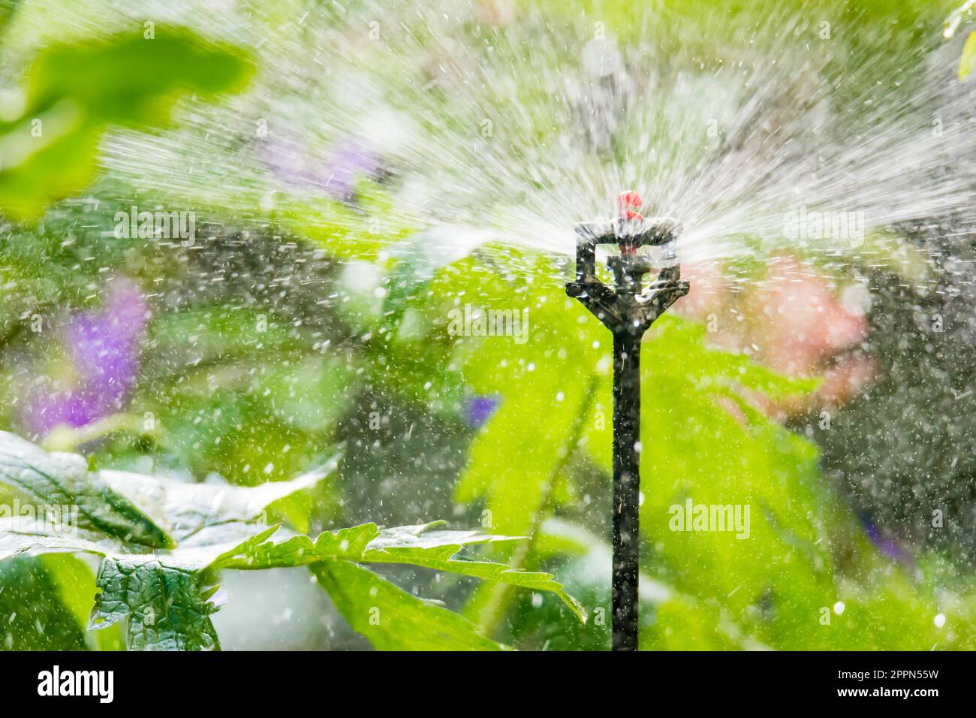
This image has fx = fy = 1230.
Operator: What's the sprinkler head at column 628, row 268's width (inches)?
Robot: roughly 1.1in
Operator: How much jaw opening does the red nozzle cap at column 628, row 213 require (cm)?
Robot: roughly 0.6cm
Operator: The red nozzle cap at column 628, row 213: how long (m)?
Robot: roughly 0.017m
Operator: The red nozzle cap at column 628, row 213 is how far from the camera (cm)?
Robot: roughly 32.6cm
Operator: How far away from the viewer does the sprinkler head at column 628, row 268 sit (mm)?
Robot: roughly 324mm
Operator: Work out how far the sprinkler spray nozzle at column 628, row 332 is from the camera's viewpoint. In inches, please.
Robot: roughly 12.0in
